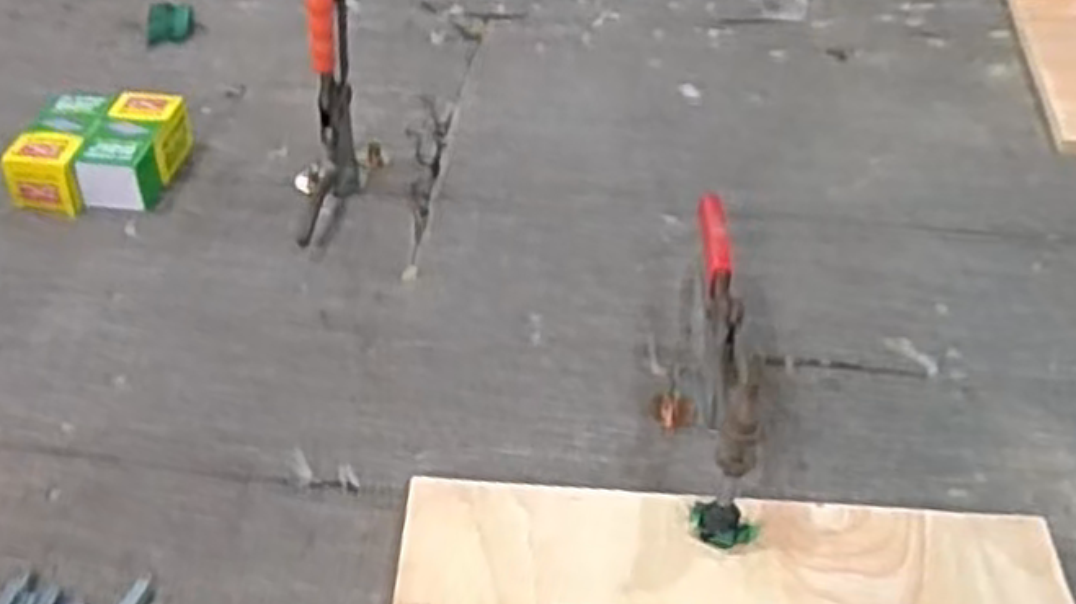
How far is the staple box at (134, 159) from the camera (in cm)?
106.6
